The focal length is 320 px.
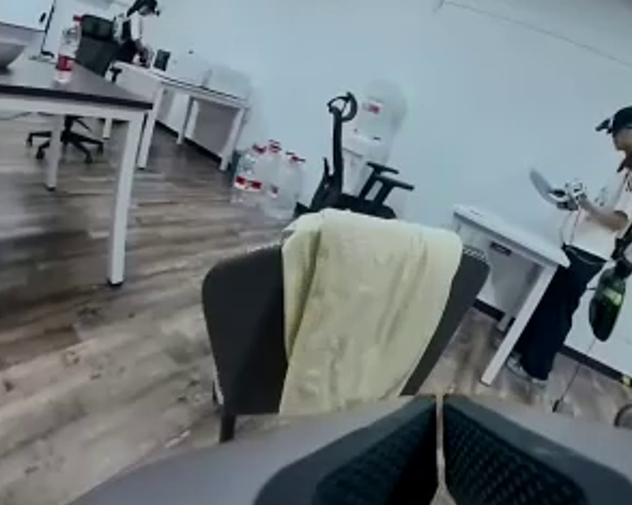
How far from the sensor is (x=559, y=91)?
1600 mm

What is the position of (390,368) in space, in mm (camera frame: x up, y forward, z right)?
(-147, 391, 86)

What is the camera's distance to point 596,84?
1442 mm

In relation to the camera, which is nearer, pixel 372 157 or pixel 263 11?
pixel 372 157

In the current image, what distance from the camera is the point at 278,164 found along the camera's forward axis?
256.6cm

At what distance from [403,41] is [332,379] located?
264.7 centimetres

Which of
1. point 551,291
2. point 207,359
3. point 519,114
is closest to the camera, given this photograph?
point 207,359

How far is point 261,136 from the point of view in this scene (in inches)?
122.40

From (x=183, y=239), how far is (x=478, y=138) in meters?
1.981

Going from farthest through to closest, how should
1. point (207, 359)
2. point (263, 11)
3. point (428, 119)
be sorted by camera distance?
point (263, 11) > point (428, 119) > point (207, 359)

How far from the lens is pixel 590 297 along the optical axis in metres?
1.643

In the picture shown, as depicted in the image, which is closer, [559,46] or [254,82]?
[559,46]

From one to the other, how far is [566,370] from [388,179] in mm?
1703

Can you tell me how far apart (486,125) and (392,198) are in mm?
896

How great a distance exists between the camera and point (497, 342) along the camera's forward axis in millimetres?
1773

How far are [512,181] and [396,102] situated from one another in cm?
104.7

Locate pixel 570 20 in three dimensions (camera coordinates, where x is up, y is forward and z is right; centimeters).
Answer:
(168.0, 146.5, 162.5)

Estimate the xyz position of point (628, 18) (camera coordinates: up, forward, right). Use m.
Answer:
(1.693, 1.209, 1.985)

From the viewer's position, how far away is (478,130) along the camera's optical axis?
1974 mm

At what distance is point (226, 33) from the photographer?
10.850 feet

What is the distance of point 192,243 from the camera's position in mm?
1888

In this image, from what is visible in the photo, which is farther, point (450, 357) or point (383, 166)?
point (383, 166)

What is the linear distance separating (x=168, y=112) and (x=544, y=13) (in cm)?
412.0
